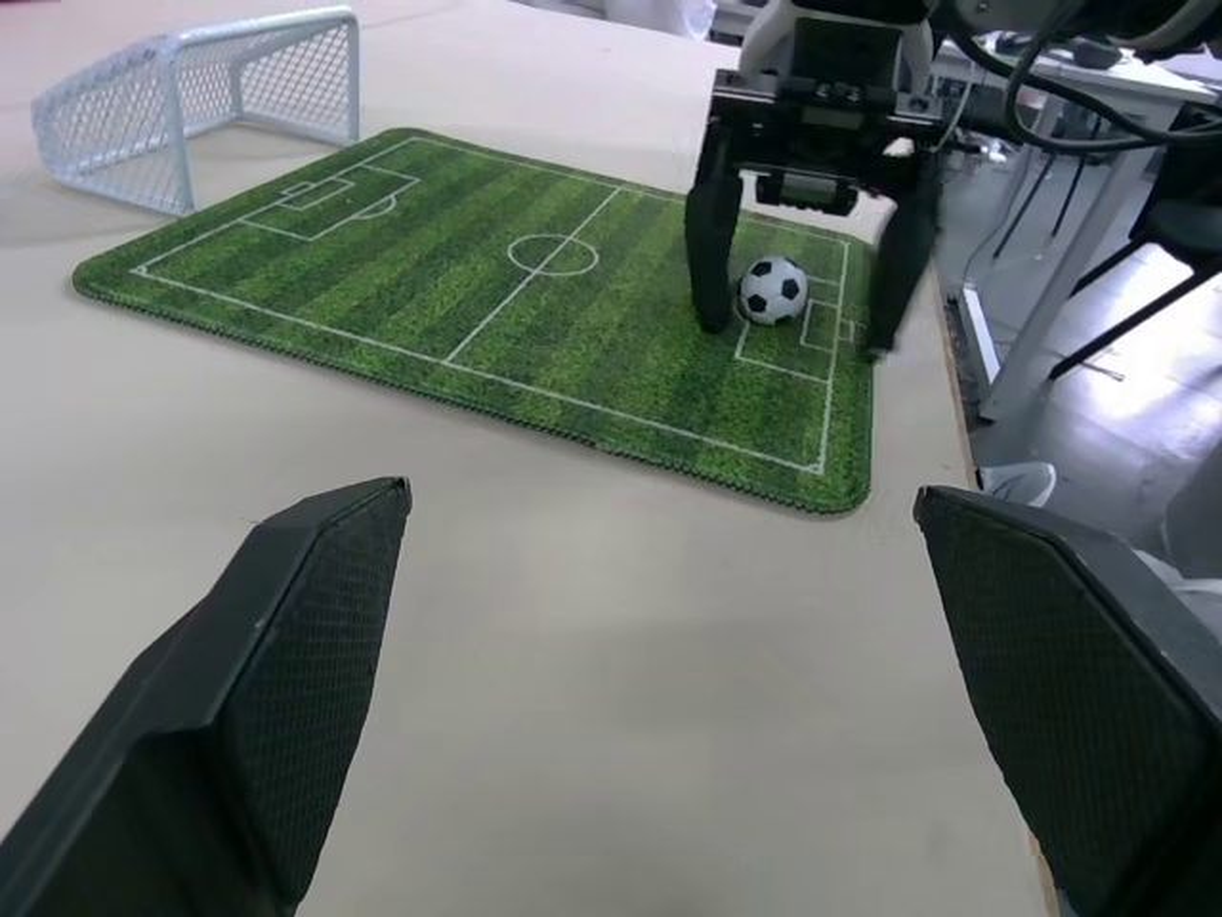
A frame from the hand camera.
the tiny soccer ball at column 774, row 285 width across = 0.023 m
